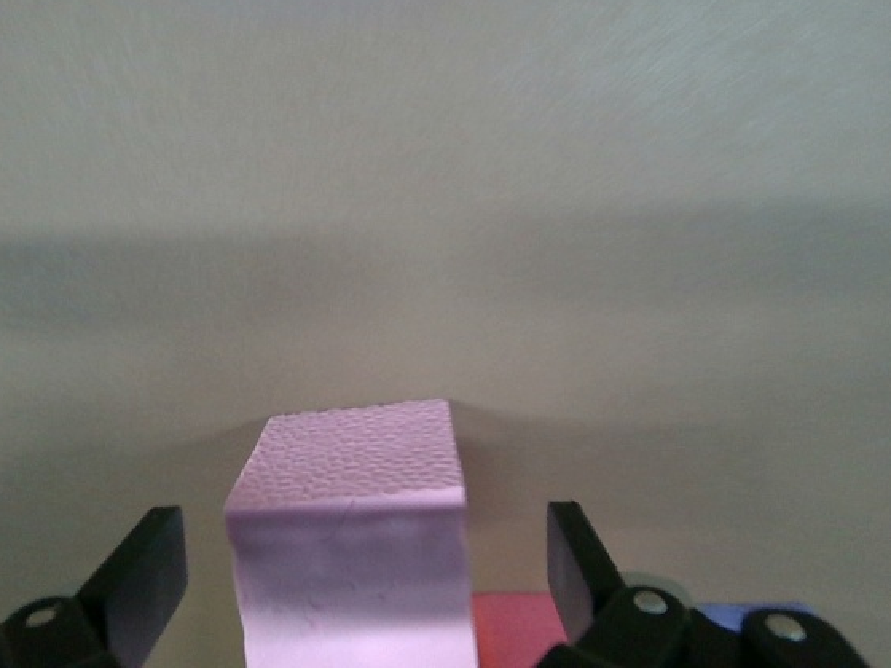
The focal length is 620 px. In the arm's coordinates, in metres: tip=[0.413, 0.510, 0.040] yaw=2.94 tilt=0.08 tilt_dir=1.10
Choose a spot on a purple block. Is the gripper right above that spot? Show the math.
Purple block: at (346, 501)
Spot straight below the gripper: (367, 512)
Offset right in the picture ≈ -0.003 m
Offset up in the picture ≈ 0.013 m
Picture right, in the arm's axes = (cos(yaw), sin(yaw)) = (cos(2.94), sin(2.94)) = (-0.980, 0.200)
Picture up, in the arm's axes = (-sin(yaw), cos(yaw)) = (-0.200, -0.980)
Move = offset right × picture right + offset up × picture up = -0.003 × (-0.980, 0.200) + 0.013 × (-0.200, -0.980) = (0.000, -0.013) m
Goal = tip + move = (0.413, 0.510) + (0.000, -0.013) = (0.413, 0.497) m
Length of the move = √(0.000² + (-0.013)²) = 0.013 m
Lined up (within 0.02 m)? 0.013 < 0.02, so yes
